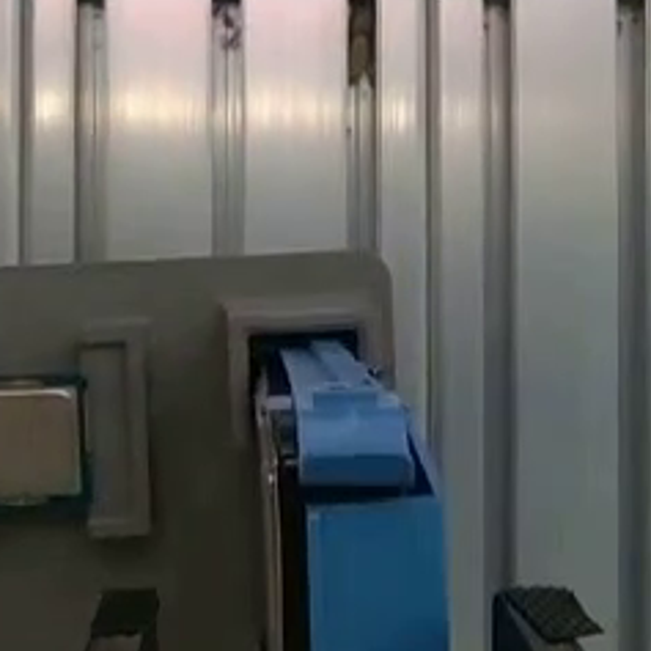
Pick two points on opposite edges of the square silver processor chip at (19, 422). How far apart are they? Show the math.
Actual span ≈ 3.4 cm
Edge pixels: (18, 379), (22, 503)
Span in pixels = sqrt((22 - 18)^2 + (503 - 379)^2) = 124 px
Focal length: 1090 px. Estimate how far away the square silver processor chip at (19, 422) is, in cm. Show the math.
Depth = focal length * actual span / span in pixels = 1090 * 3.4 / 124 = 29.9 cm
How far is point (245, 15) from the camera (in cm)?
32.2
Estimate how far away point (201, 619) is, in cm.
30.6
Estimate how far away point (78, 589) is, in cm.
30.6
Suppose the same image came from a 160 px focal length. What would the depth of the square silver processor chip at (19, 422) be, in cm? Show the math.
Depth = focal length * actual span / span in pixels = 160 * 3.4 / 124 = 4.4 cm
